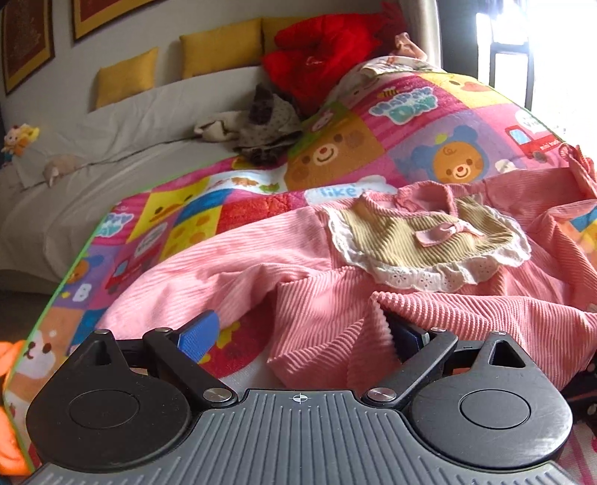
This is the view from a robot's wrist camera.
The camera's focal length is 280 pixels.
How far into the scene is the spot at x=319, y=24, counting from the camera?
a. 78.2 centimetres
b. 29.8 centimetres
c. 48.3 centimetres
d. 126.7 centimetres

a

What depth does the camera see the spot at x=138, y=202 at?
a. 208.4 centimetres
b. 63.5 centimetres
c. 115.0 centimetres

b

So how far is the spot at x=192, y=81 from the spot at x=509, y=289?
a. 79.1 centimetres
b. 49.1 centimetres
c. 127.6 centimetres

c

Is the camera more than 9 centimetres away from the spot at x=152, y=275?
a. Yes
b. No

a

